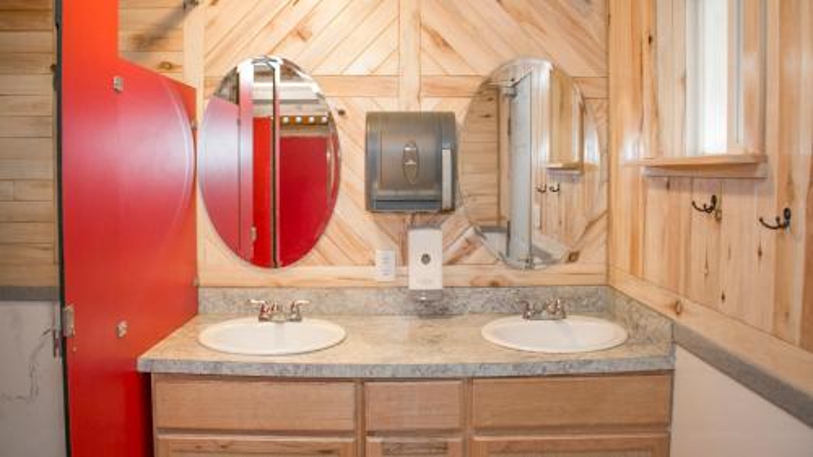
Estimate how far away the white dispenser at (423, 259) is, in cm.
228.9
